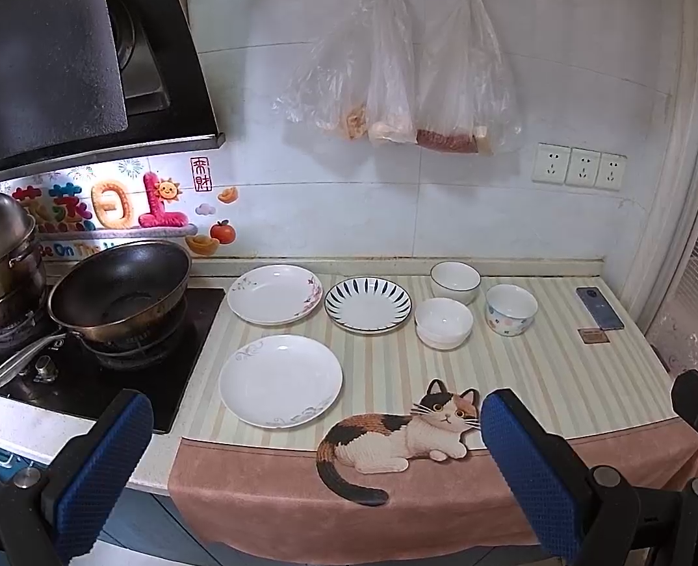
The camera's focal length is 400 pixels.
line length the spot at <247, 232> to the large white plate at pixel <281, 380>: 14.9 inches
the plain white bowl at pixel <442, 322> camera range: 30.1 inches
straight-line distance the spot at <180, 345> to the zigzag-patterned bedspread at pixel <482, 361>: not visible
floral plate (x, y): <273, 294>
